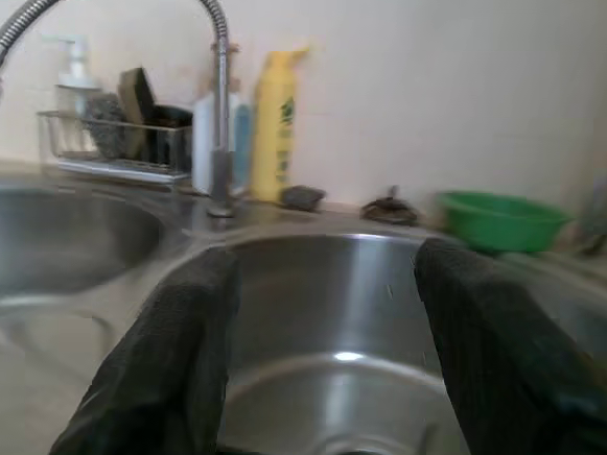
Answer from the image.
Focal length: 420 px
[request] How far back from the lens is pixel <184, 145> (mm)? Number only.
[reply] 535
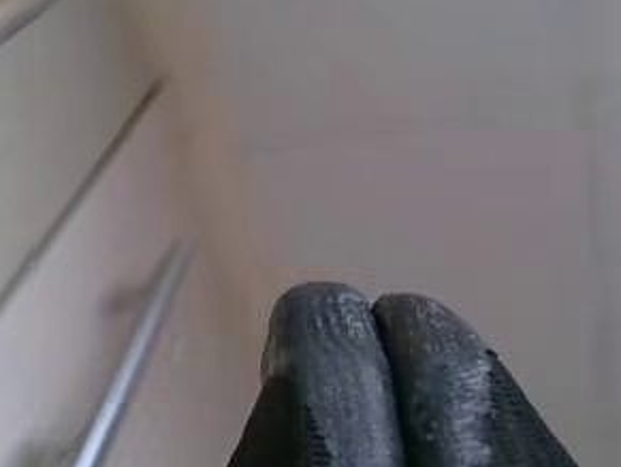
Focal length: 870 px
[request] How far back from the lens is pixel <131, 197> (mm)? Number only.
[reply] 417
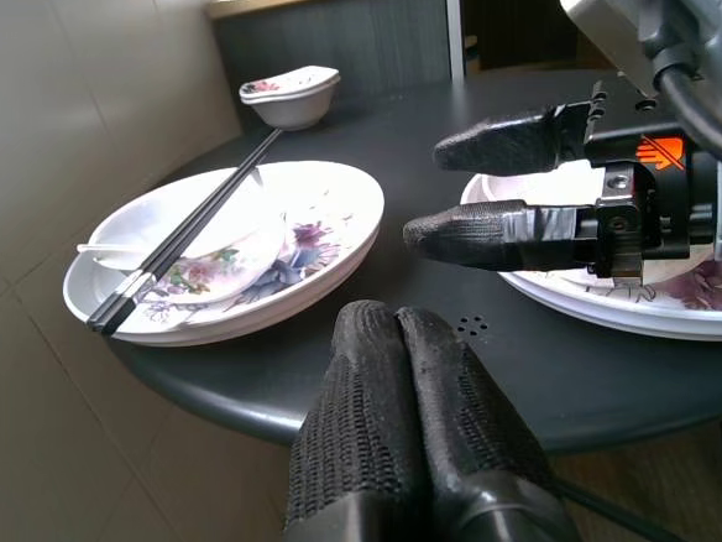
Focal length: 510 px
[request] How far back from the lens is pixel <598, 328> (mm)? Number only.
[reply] 239
